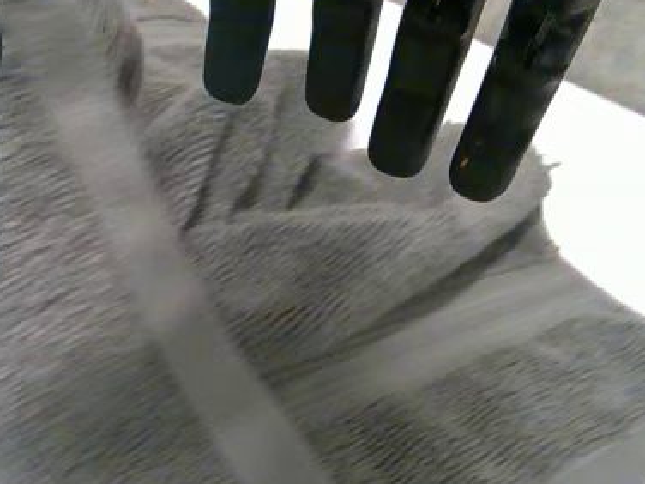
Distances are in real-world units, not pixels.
Say how far point (x=611, y=139) is from point (x=558, y=117). Round it. Write numbers in words.

four centimetres

Of point (x=602, y=277) and point (x=551, y=131), which lies nearer to the camera?

point (x=602, y=277)

distance from camera to point (x=611, y=139)? Round it. Write numbers in words.

fifty-six centimetres

Give me the depth of point (x=589, y=96). Round it. Write numbers in words.

sixty-five centimetres

